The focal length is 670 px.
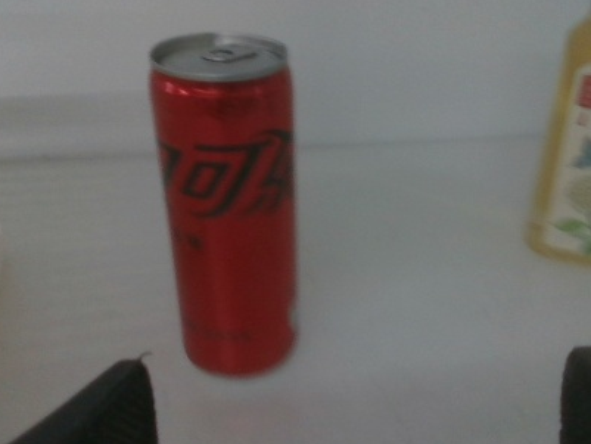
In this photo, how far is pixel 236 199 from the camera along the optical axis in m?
0.262

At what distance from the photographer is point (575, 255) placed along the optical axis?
1.321ft

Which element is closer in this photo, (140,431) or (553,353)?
(140,431)

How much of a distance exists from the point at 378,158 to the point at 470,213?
0.100 metres

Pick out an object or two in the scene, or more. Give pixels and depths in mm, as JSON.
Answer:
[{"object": "can", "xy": [227, 204], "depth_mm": 262}]

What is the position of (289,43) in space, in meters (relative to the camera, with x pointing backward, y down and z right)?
(-0.501, -0.133, -0.004)

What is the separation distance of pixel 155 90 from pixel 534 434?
21.6 centimetres

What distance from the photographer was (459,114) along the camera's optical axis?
55.5cm

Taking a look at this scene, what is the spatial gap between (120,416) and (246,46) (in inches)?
7.41

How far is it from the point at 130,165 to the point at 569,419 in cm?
44.0

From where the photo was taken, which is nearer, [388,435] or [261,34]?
[388,435]

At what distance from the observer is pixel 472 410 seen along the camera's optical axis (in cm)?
30.3

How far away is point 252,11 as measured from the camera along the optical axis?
48.5cm

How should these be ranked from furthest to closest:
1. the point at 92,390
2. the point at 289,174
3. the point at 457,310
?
the point at 457,310 > the point at 289,174 > the point at 92,390

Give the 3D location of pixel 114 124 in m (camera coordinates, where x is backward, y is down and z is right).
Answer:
(-0.517, -0.073, -0.136)

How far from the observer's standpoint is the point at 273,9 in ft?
1.597

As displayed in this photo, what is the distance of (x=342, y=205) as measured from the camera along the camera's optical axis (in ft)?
1.523

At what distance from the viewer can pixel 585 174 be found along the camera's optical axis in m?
0.376
